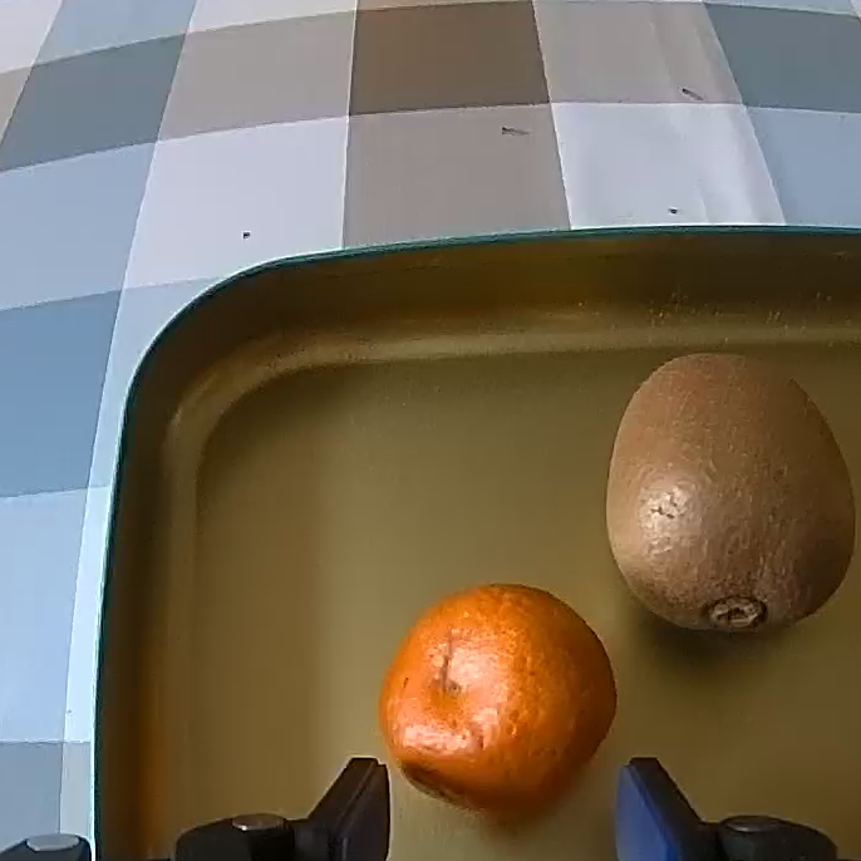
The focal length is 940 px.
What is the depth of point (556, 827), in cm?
18.8
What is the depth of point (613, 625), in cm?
20.4
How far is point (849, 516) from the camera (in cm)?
18.0
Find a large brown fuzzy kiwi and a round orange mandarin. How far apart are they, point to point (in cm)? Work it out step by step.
Large brown fuzzy kiwi: at (731, 493), depth ≈ 17.0 cm
Round orange mandarin: at (497, 697), depth ≈ 16.4 cm
Offset in the image plane ≈ 5.6 cm
Depth offset = 17.0 - 16.4 = 0.6 cm
Distance = √(offset in the image plane² + depth offset²) = √(5.6² + 0.6²) = 5.6 cm
